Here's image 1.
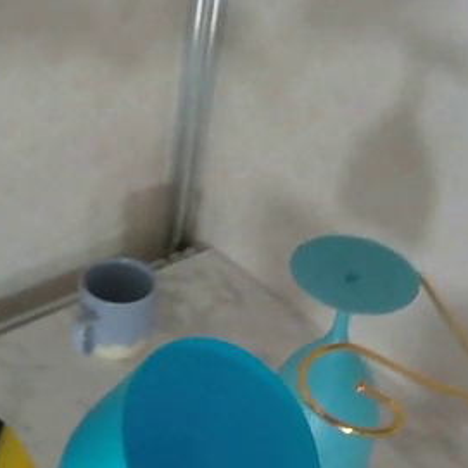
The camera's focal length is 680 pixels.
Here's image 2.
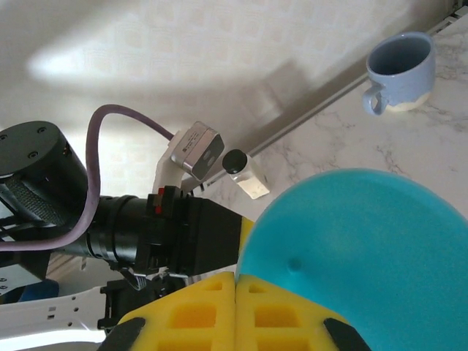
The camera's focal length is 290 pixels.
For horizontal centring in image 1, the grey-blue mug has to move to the right.
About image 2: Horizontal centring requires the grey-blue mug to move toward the left.
